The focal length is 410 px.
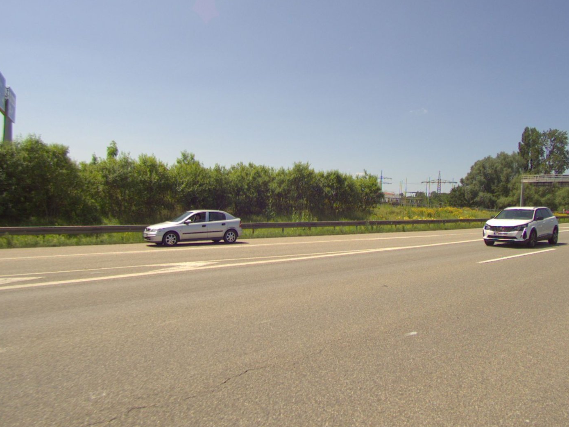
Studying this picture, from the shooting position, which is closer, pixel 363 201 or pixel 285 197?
pixel 285 197

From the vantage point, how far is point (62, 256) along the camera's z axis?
1234cm

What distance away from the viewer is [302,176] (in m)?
29.4

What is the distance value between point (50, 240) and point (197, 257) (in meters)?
8.58

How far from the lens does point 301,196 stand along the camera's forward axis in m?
30.3

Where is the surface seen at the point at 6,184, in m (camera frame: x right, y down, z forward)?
(-13.06, -1.33, 19.00)

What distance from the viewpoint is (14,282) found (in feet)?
26.4

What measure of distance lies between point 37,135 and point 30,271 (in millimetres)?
13067

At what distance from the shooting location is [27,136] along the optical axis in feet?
65.2

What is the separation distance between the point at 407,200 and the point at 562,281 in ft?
115

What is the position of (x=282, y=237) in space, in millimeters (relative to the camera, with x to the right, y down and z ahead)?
(-94, 1225, 21721)

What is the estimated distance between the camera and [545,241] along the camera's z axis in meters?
19.2

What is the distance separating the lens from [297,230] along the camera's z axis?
77.5 ft

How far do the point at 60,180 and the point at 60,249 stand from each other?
8773 mm

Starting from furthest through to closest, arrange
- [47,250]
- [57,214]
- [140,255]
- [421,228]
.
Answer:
[421,228], [57,214], [47,250], [140,255]

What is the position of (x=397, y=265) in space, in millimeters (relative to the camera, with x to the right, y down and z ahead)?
(2994, 1324, 10775)

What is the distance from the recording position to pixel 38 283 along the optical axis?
793cm

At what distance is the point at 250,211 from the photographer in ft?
95.2

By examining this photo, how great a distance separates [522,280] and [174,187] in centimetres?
1904

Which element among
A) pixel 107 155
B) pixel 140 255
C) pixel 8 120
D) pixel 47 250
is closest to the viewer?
pixel 140 255

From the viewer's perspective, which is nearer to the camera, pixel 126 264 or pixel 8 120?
pixel 126 264

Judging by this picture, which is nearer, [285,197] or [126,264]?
[126,264]

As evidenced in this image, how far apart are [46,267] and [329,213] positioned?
2428 cm
